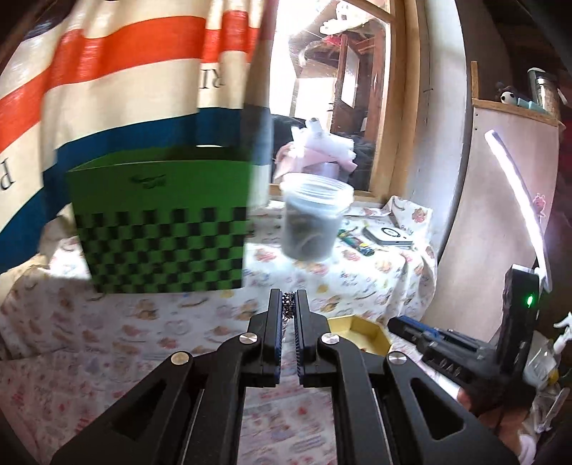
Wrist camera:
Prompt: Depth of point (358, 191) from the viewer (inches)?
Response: About 18.5 inches

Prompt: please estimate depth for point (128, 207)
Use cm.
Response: About 15.0 centimeters

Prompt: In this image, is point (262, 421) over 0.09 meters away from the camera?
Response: Yes

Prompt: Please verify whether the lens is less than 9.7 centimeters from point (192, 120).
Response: No

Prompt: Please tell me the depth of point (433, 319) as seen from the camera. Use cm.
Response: About 38.5 centimeters

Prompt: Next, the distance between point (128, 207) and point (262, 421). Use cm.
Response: About 27.9 centimeters

